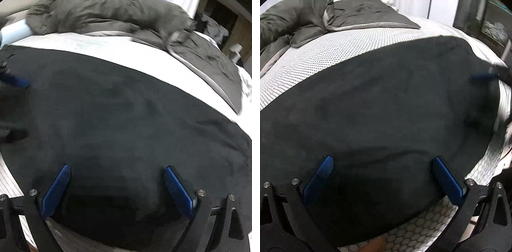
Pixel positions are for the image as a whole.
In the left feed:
If I'm looking through this camera, how far away is point (66, 161)? Roughly is fine. Don't use digits.
Twelve centimetres.
If I'm looking through this camera, how far away is point (214, 105)? Roughly is fine. Don't use digits.
Thirty-three centimetres.
If I'm looking through this camera, how far away is point (170, 174)? Roughly is fine. Don't use digits.
Ten centimetres.
If I'm looking through this camera, how far away is point (107, 143)? Roughly is fine. Don't use digits.
Fourteen centimetres.
If I'm looking through this camera, how far away is point (165, 115)? Roughly is fine. Don't use digits.
Seventeen centimetres.
If I'm looking through this camera, how far away is point (104, 227)? Roughly is fine. Don't use digits.
Nine centimetres.
